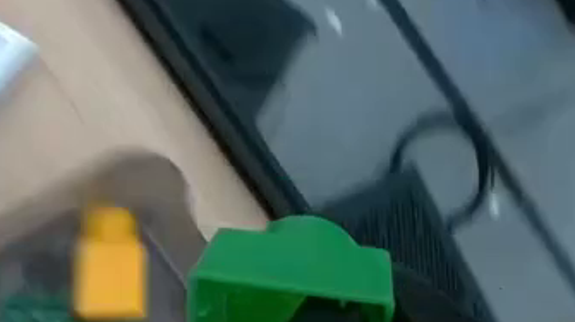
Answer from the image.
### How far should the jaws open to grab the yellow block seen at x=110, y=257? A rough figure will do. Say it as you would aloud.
Thirty-three millimetres.

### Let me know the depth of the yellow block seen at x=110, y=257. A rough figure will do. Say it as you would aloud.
Two hundred seventy-seven millimetres.

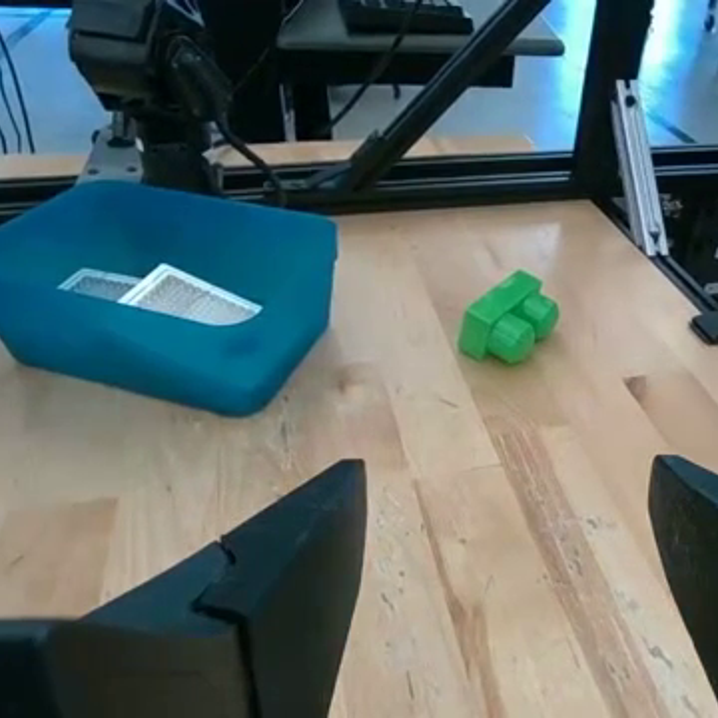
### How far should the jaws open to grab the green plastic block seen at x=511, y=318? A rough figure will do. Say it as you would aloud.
Forty-three millimetres.

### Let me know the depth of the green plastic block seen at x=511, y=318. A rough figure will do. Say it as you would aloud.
Three hundred ninety-two millimetres.

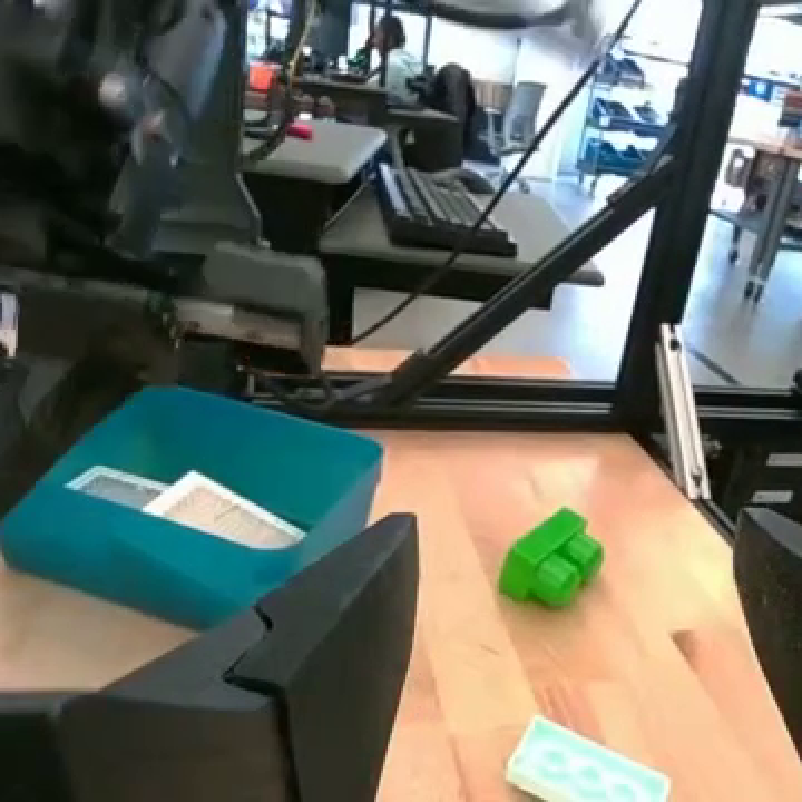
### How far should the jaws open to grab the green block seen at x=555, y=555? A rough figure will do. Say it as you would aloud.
Forty-four millimetres.

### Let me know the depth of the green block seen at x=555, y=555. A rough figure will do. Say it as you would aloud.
Four hundred twenty-one millimetres.

